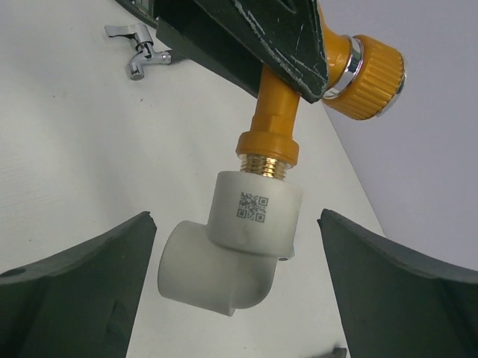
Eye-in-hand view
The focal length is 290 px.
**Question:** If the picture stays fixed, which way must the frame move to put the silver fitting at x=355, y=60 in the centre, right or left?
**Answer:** Right

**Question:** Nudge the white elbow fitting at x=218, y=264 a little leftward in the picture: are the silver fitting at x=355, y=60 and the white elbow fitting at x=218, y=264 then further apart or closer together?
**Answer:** Further apart

